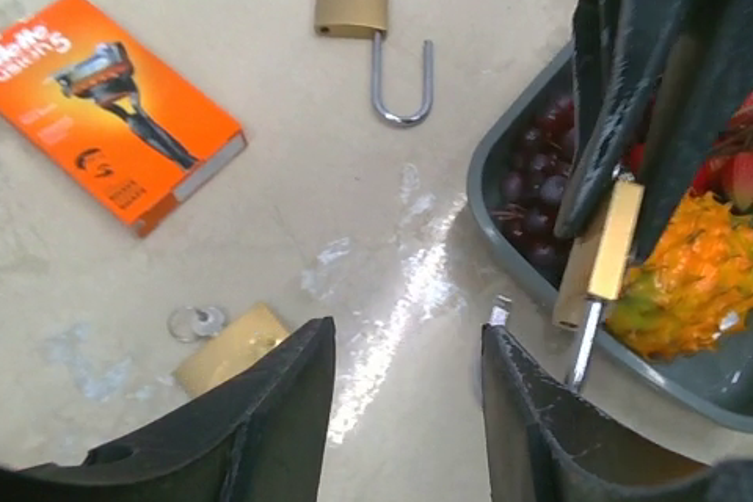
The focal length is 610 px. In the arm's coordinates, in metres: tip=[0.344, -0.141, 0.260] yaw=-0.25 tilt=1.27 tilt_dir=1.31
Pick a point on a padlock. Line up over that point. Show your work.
Padlock: at (352, 7)
Going straight down, the gripper lands at: (395, 441)
Error right in the image ≈ -0.045 m
Error up in the image ≈ 0.320 m
Image right, in the arm's axes = (cos(yaw), sin(yaw)) = (cos(-0.25), sin(-0.25)) = (0.969, -0.247)
Image up, in the arm's axes = (-sin(yaw), cos(yaw)) = (0.247, 0.969)
Move = error right × image right + error up × image up = -0.045 × (0.969, -0.247) + 0.320 × (0.247, 0.969) = (0.035, 0.321) m
New position = tip + move = (0.344, -0.141) + (0.035, 0.321) = (0.379, 0.180) m
Length of the move = √(0.035² + 0.321²) = 0.323 m
Lined up already (within 0.02 m)? 0.323 ≥ 0.02, so no
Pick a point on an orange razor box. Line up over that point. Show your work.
Orange razor box: at (90, 96)
Going straight down, the gripper lands at: (395, 441)
Error right in the image ≈ -0.216 m
Error up in the image ≈ 0.218 m
Image right, in the arm's axes = (cos(yaw), sin(yaw)) = (cos(-0.25), sin(-0.25)) = (0.969, -0.247)
Image up, in the arm's axes = (-sin(yaw), cos(yaw)) = (0.247, 0.969)
Move = error right × image right + error up × image up = -0.216 × (0.969, -0.247) + 0.218 × (0.247, 0.969) = (-0.155, 0.265) m
New position = tip + move = (0.344, -0.141) + (-0.155, 0.265) = (0.189, 0.124) m
Length of the move = √((-0.155)² + 0.265²) = 0.307 m
Lined up already (within 0.02 m)? 0.307 ≥ 0.02, so no
